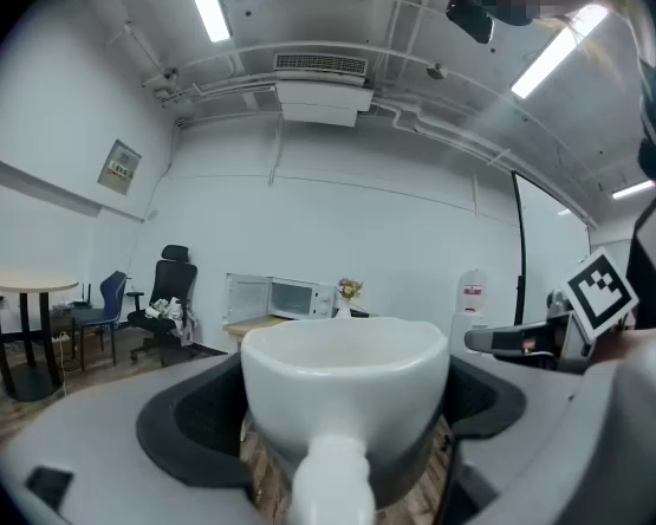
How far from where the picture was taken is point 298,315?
112.4cm

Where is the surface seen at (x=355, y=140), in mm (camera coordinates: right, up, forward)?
(334, 1642, 2102)

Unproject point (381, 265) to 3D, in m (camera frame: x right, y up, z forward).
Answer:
(0.583, -0.032, 1.896)

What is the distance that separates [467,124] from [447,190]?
102.8 centimetres

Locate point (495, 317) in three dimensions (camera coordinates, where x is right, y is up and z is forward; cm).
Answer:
(227.4, -75.2, 176.7)

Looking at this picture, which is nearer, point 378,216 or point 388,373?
point 388,373

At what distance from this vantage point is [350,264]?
1.907 meters

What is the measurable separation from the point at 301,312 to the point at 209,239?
1620 millimetres

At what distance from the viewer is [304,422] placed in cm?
6.2

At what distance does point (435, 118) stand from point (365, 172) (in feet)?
3.363

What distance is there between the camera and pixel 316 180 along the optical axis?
2035mm

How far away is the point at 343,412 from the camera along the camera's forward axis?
0.059 meters

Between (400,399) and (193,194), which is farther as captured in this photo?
(193,194)

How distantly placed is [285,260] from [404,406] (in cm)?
193.4

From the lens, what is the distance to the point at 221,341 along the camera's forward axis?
184.3cm

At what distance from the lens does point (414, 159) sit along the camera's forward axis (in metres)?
2.050

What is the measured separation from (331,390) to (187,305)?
7.629 feet

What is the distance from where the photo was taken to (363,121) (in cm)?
213.6

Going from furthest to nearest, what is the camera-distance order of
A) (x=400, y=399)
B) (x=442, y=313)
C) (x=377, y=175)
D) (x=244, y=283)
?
1. (x=377, y=175)
2. (x=442, y=313)
3. (x=244, y=283)
4. (x=400, y=399)

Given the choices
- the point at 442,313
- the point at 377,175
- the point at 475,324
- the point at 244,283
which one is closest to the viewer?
the point at 244,283

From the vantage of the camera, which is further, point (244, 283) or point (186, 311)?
point (186, 311)

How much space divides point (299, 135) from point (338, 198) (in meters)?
1.112

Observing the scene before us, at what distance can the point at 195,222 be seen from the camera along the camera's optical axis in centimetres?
200.6
